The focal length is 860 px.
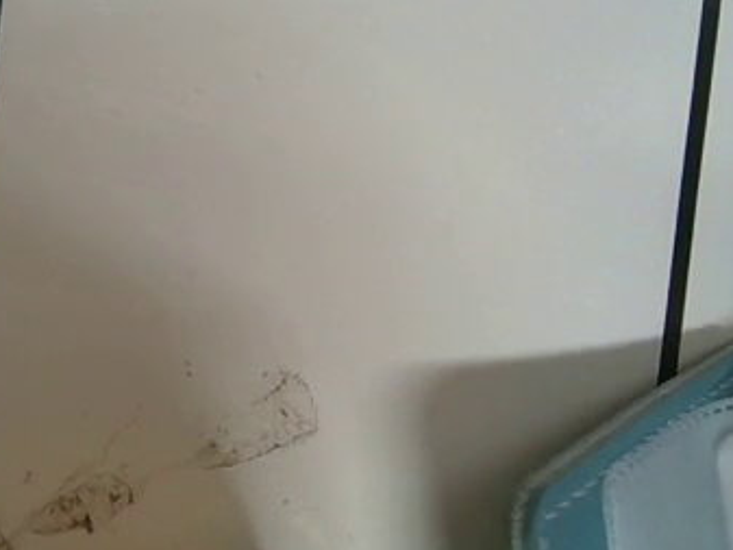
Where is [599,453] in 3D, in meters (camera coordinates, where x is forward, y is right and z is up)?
(0.107, 0.027, -0.021)

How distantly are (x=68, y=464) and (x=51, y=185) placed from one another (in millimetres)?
27

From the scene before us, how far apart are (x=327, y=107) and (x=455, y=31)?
21mm

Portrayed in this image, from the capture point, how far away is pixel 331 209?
0.10m

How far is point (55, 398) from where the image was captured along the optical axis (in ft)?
0.26

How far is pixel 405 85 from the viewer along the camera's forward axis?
0.337ft

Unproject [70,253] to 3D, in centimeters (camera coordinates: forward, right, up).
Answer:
(8.1, -2.9, 0.2)

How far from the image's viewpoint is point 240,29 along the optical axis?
90mm

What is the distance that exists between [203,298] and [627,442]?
56 mm

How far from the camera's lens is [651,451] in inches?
4.43

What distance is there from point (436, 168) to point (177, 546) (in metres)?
0.05

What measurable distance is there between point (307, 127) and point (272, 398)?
0.03 metres

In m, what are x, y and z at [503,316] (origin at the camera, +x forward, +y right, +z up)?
(0.113, 0.017, -0.005)

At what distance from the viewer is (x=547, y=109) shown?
0.12 metres

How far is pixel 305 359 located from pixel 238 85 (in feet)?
0.10

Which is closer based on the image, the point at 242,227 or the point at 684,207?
the point at 242,227

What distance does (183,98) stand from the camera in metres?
0.09

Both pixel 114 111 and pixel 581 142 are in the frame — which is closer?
pixel 114 111

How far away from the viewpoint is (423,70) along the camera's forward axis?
0.10 meters

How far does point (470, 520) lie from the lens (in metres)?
0.11

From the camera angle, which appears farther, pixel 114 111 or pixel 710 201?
pixel 710 201
